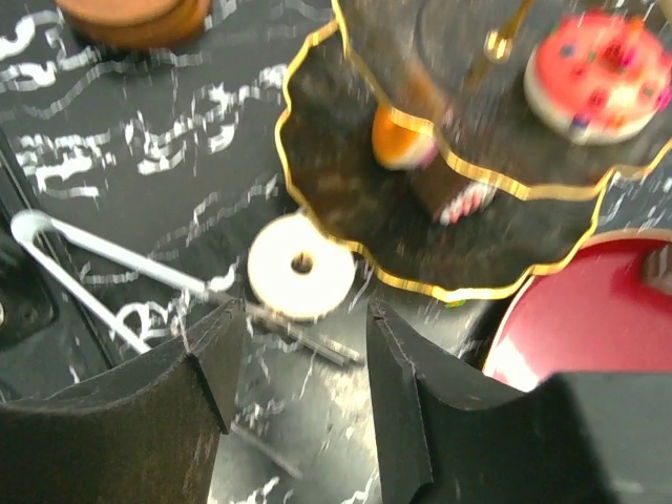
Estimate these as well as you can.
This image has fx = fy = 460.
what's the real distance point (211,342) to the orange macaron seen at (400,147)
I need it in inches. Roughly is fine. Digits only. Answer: 10
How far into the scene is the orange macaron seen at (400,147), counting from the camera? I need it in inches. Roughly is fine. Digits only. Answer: 13
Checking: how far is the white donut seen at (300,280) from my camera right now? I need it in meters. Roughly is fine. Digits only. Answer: 0.29
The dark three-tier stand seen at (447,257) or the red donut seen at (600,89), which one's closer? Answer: red donut
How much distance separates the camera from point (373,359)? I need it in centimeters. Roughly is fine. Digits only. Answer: 12
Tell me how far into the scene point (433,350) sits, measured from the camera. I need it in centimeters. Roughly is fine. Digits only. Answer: 10
